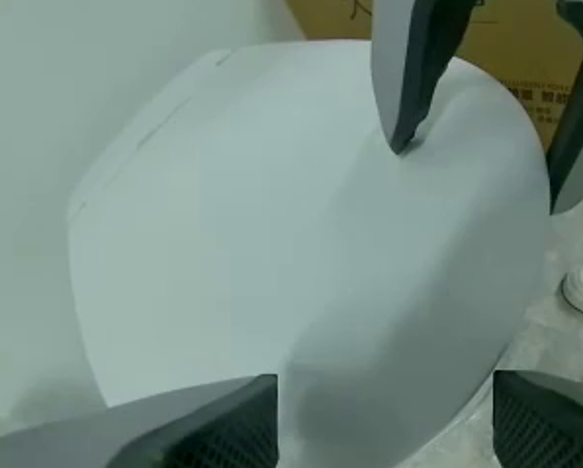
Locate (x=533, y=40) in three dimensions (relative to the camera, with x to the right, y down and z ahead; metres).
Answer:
(0.403, -0.362, 0.352)

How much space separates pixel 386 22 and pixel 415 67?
2.4 cm

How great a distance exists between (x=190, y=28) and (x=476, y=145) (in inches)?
29.41

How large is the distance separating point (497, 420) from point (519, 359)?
48.6 centimetres

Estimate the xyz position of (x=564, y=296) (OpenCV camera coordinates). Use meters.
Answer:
(0.476, 0.120, 0.375)

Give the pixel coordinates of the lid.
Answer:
[349,261]

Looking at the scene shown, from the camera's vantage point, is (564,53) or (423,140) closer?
(423,140)

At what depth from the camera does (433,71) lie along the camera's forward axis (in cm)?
11.4

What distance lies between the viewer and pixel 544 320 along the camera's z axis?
15.54 inches

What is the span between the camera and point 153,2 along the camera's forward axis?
22.21 inches

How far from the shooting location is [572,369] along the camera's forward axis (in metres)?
0.329

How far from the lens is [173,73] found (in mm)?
654

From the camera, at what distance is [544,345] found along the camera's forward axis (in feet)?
1.234

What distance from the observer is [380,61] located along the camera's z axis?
119mm

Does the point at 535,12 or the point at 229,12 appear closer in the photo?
the point at 535,12

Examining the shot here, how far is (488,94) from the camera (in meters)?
0.135

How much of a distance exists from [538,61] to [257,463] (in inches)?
26.36

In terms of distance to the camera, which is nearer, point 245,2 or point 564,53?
point 564,53
